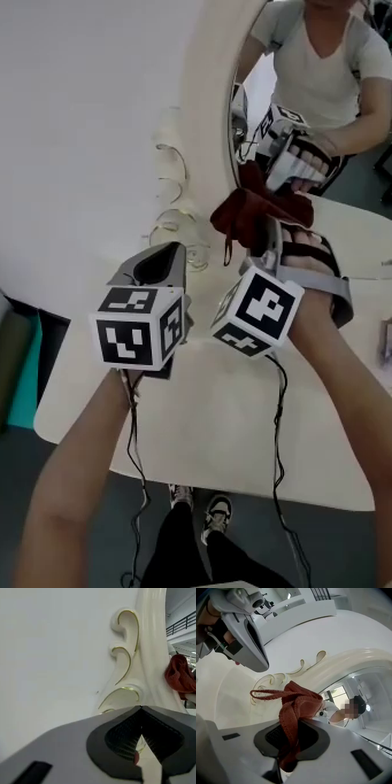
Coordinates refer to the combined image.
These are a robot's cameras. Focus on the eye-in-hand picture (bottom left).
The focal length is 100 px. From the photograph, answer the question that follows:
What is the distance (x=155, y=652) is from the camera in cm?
13.1

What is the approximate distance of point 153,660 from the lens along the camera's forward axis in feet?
0.446

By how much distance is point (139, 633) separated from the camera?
0.424 feet

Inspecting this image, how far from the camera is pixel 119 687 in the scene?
0.168m

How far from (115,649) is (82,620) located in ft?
0.270

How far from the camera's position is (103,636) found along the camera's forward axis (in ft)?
0.512

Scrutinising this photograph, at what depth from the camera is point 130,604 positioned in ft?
0.413

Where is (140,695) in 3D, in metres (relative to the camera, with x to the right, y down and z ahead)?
(0.072, 0.020, 0.161)

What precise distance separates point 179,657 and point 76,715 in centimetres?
21.8

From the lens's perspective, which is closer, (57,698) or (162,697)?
(162,697)

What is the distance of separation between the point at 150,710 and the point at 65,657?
0.547 ft

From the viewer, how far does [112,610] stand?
0.458ft

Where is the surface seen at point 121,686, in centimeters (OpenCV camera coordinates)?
(3.9, 0.2, 16.6)

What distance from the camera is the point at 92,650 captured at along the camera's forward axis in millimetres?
168

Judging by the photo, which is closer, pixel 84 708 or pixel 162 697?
pixel 162 697

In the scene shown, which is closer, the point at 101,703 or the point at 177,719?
the point at 177,719

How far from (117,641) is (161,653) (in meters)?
0.078
